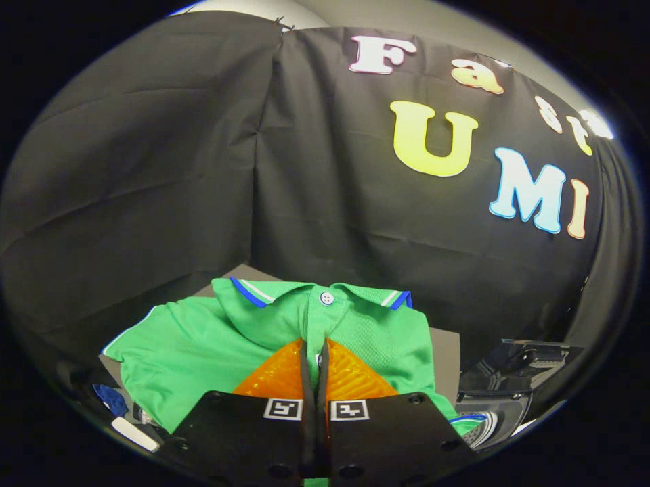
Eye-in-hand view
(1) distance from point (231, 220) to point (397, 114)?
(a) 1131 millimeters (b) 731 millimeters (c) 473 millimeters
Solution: (b)
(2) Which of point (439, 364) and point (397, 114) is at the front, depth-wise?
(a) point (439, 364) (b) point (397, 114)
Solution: (a)
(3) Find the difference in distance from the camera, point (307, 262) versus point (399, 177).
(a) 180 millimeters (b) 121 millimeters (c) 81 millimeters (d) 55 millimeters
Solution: (a)
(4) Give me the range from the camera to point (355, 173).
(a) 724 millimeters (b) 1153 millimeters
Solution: (a)
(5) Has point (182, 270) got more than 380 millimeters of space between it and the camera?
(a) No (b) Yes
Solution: (b)
